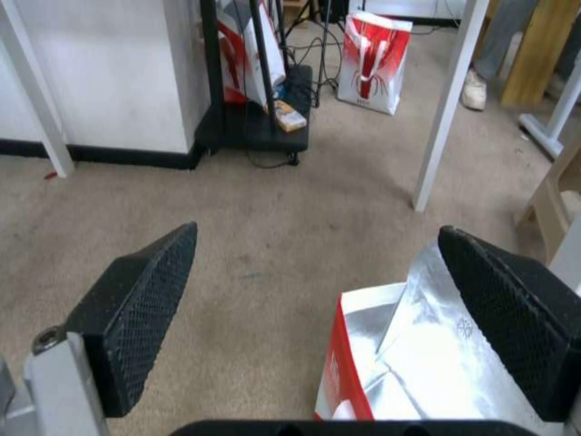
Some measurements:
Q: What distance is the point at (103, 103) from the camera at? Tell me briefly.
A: Somewhere near 953 mm.
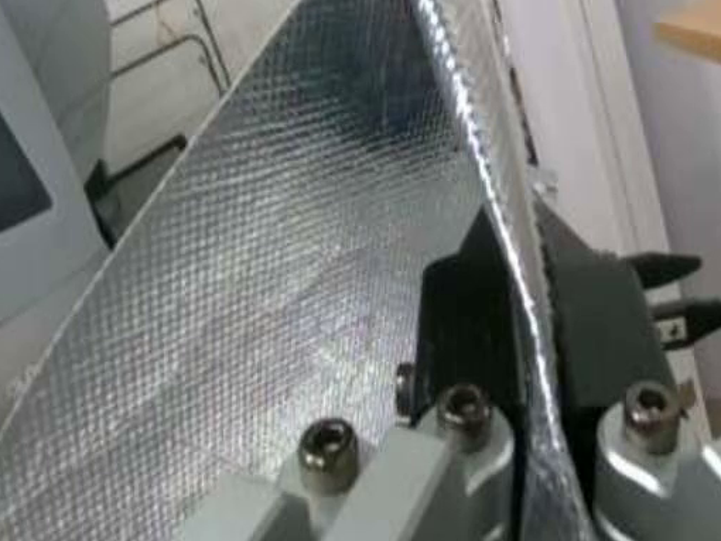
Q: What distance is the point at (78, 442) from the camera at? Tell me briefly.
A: Somewhere near 166 mm.
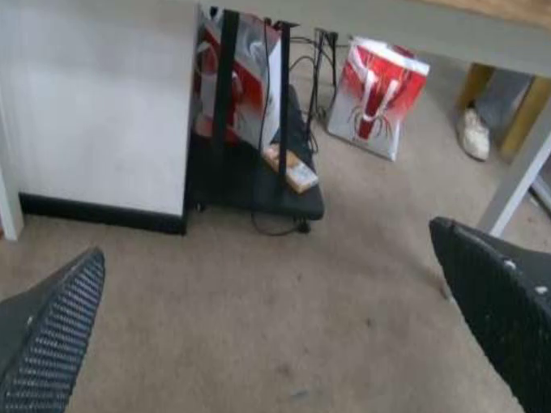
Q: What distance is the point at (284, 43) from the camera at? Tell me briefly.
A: Somewhere near 989 mm.
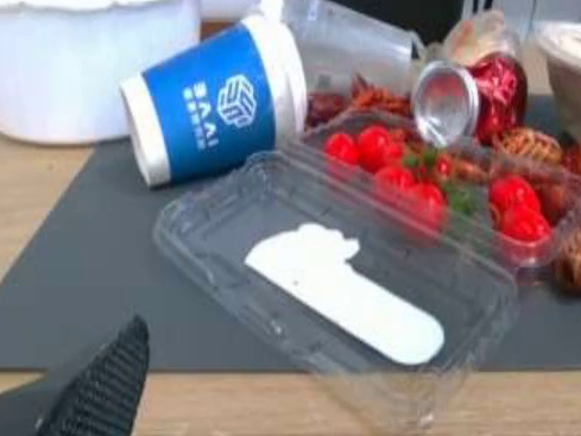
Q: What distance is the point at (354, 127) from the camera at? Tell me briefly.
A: Somewhere near 434 mm.
